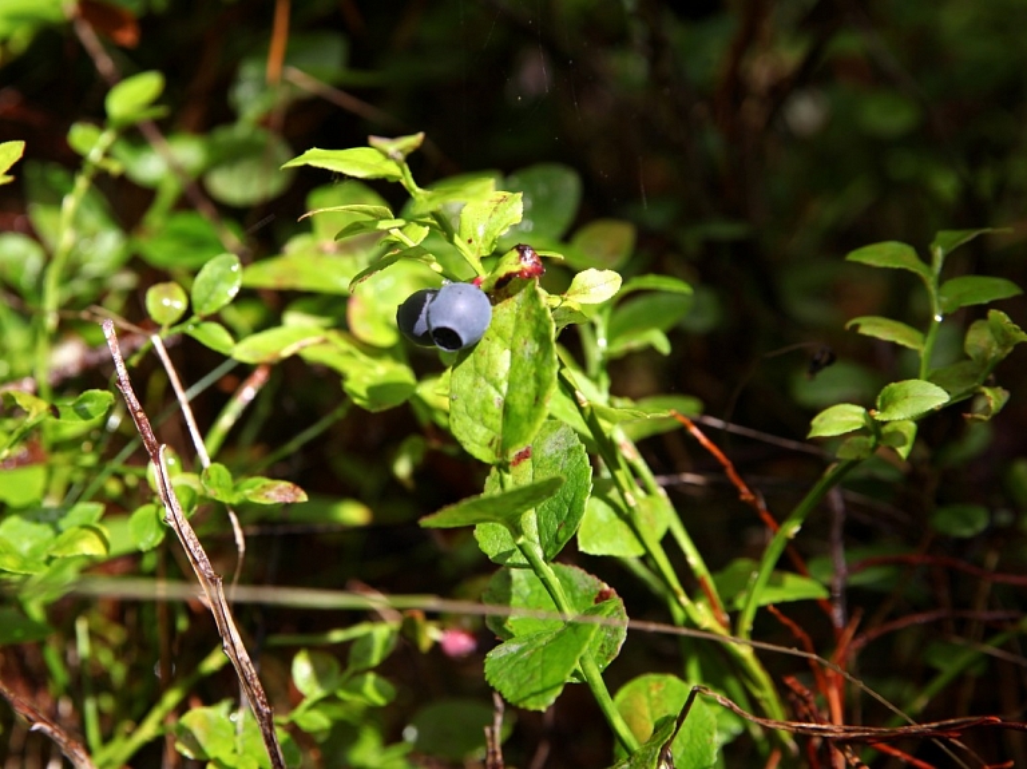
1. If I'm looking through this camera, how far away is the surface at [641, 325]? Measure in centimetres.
~21.9 cm
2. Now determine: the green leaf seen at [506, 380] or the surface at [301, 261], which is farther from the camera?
the surface at [301, 261]
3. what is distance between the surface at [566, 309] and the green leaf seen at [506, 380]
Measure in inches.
~0.5 in
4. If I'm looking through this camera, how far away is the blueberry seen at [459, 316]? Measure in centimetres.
~15.4 cm
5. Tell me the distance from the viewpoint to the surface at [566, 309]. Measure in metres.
~0.168 m
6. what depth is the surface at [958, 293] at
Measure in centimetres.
~19.3 cm
